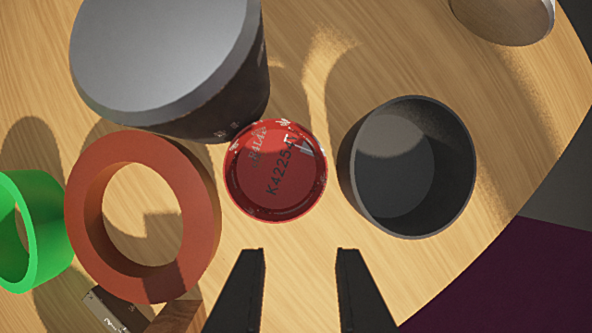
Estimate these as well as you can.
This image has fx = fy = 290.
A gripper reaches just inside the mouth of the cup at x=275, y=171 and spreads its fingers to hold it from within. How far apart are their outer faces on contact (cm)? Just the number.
5.2

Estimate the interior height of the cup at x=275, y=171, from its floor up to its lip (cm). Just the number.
3.9

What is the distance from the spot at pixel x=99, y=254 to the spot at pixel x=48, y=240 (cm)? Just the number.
4.2

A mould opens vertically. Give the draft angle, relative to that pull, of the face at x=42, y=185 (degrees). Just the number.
0

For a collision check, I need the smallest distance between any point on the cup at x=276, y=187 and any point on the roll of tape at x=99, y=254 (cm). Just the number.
1.5

